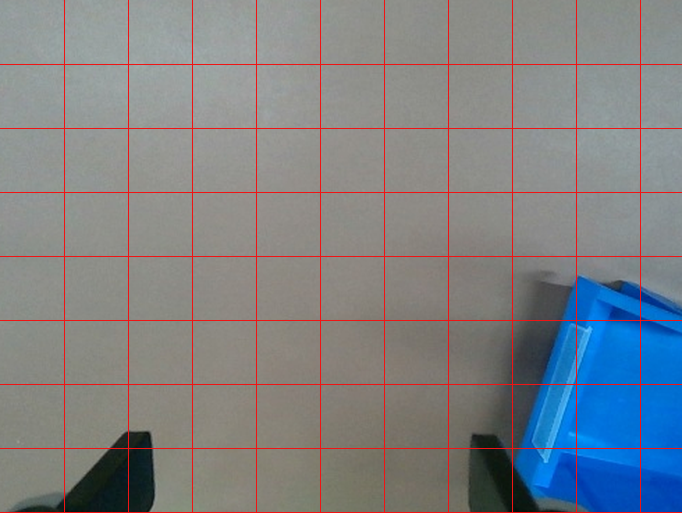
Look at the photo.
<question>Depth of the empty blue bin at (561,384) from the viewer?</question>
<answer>Roughly 57.3 centimetres from the viewpoint.</answer>
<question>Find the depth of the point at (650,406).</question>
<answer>Looks like 62.9 centimetres.</answer>
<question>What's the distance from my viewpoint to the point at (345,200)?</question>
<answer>59.3 centimetres, roughly.</answer>
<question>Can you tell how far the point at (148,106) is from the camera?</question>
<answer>I'd estimate 57.9 centimetres.</answer>
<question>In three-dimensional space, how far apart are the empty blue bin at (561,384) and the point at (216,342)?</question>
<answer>It comes to 38.8 centimetres.</answer>
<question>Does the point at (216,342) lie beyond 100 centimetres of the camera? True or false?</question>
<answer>False</answer>
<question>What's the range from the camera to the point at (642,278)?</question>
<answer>Its depth is about 60.3 centimetres.</answer>
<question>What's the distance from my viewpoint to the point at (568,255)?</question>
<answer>The point at (568,255) sits about 60.0 centimetres away.</answer>
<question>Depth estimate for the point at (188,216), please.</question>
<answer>60.1 centimetres or so.</answer>
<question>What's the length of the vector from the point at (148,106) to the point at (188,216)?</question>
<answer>12.4 centimetres or so.</answer>
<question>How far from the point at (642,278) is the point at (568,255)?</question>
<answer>Around 8.9 centimetres.</answer>
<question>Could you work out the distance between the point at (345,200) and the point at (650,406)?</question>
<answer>About 43.4 centimetres.</answer>
